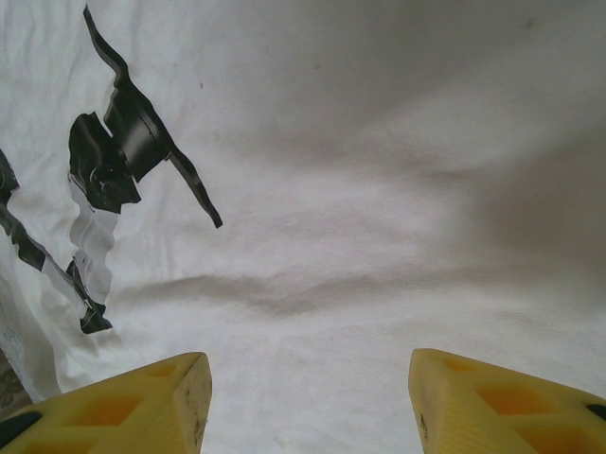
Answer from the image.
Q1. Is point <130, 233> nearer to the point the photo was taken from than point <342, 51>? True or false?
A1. false

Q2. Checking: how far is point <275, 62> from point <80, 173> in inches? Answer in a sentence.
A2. Taking depth into account, point <275, 62> and point <80, 173> are 6.7 inches apart.

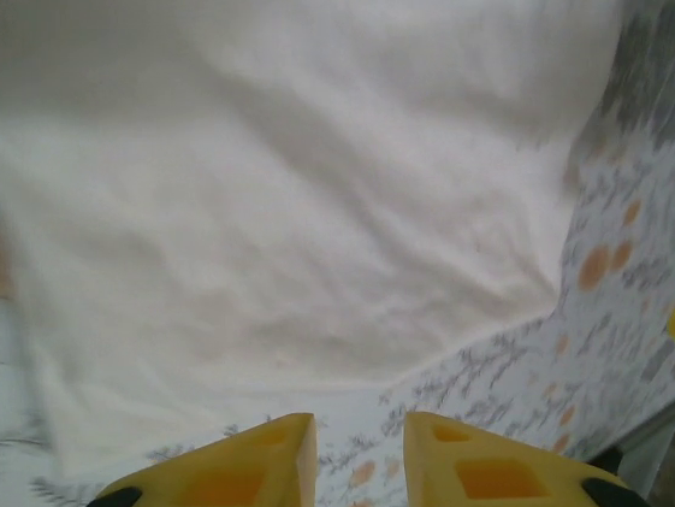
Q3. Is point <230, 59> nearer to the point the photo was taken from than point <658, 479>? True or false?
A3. true

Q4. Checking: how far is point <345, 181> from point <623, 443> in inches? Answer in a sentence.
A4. Taking depth into account, point <345, 181> and point <623, 443> are 22.4 inches apart.

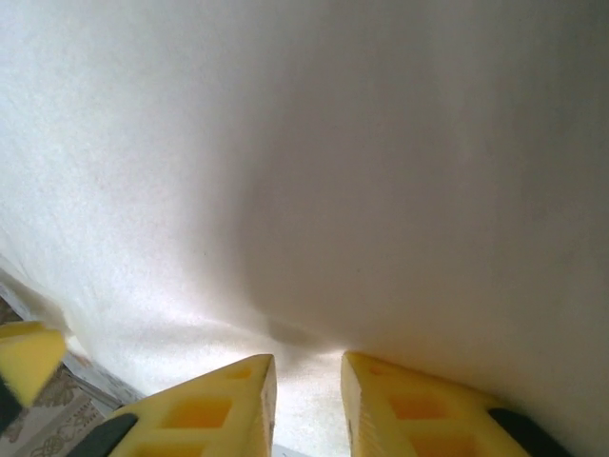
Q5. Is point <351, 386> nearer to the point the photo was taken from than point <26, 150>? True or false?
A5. true

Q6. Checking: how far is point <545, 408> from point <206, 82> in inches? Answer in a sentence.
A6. Taking depth into account, point <545, 408> and point <206, 82> are 3.7 inches apart.

